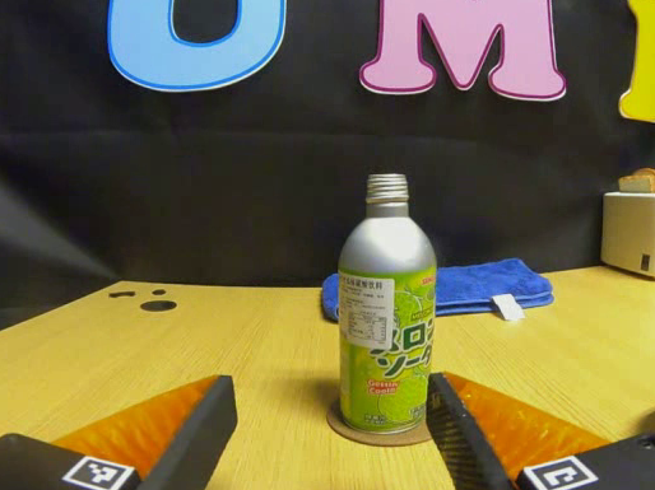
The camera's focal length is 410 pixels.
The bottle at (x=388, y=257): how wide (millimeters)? I'd say 60 mm.
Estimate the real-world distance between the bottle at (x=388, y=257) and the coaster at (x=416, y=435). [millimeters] That's roughly 148 mm.
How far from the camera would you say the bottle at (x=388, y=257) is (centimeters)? Roughly 23.4 cm.
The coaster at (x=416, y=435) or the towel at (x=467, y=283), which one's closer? Should be the coaster.
